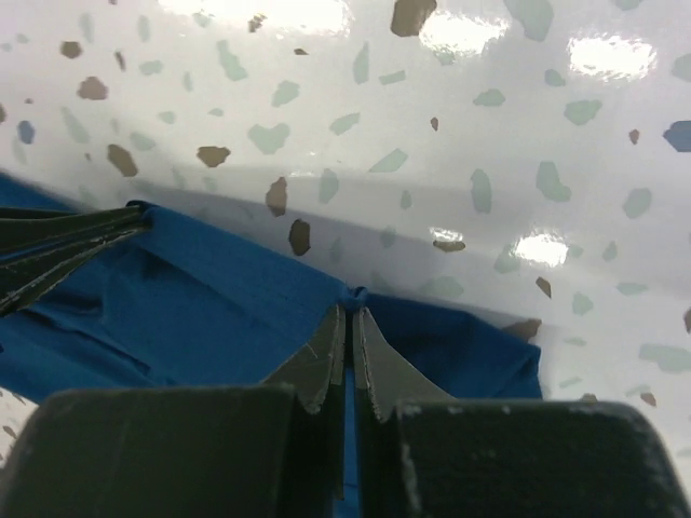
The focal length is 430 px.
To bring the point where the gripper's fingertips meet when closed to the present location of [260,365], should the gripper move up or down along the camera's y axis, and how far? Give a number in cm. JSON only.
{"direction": "down", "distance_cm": 3.7}

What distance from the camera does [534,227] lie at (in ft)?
0.582

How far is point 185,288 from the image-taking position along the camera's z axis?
0.761ft

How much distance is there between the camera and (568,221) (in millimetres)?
172

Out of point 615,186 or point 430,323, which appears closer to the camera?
point 615,186

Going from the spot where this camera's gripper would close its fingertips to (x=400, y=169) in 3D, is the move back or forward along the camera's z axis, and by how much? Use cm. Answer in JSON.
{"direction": "forward", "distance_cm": 3.7}

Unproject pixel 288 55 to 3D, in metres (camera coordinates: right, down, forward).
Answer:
(-0.028, -0.090, 0.182)

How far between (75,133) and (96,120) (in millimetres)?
20

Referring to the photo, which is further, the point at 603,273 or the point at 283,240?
the point at 283,240

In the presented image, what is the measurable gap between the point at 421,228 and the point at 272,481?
6.58 inches

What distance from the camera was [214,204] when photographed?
0.746 ft

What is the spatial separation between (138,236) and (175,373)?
0.089 m

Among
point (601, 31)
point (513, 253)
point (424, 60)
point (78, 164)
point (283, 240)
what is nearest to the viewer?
point (601, 31)

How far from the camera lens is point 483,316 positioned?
20.2cm

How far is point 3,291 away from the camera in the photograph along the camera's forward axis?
163mm

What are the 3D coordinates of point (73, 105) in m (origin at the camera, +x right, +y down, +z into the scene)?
(-0.154, -0.088, 0.230)

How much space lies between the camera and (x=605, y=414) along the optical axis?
33mm

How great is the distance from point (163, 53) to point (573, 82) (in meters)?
0.180

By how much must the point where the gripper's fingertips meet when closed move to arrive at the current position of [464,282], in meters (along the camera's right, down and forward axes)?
(0.053, -0.010, 0.049)

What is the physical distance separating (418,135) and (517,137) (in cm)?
3.9

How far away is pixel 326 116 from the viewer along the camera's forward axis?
18.7cm

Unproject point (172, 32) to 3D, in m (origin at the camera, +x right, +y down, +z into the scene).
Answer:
(-0.084, -0.108, 0.194)

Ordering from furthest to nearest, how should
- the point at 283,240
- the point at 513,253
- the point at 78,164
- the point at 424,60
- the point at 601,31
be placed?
the point at 78,164, the point at 283,240, the point at 513,253, the point at 424,60, the point at 601,31

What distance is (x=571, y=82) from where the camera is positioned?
0.152m

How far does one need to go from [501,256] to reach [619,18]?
0.310ft

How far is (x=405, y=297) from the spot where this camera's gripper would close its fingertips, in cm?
6.8
